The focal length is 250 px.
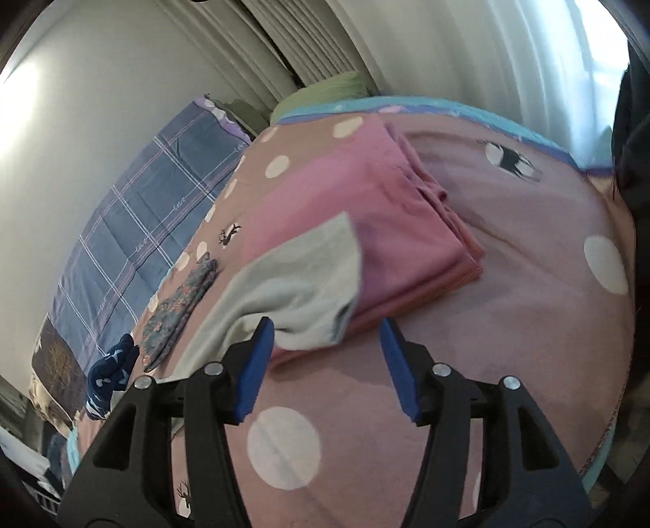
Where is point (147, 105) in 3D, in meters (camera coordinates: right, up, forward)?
(-0.934, 0.803, 0.876)

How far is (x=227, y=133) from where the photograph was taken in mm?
971

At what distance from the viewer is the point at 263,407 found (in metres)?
0.18

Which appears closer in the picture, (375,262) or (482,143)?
(375,262)

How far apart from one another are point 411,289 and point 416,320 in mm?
25

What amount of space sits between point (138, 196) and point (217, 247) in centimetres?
67.7

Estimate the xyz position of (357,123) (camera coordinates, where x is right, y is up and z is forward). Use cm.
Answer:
(6.1, 26.2, 43.6)

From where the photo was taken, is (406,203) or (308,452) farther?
(406,203)

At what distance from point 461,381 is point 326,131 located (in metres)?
0.54

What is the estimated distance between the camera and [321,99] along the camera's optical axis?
644 mm

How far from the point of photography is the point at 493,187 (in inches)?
8.03

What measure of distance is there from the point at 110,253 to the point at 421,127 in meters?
1.22

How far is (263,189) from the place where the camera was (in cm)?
54.6

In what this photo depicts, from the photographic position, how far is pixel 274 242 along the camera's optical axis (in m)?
0.25

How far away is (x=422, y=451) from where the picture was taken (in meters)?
0.11

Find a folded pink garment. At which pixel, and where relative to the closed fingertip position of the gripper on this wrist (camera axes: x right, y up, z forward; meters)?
(358, 211), offset (0.027, 0.076, 0.083)

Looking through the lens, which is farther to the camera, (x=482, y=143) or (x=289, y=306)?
(x=482, y=143)

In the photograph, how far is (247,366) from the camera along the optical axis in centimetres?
8.0
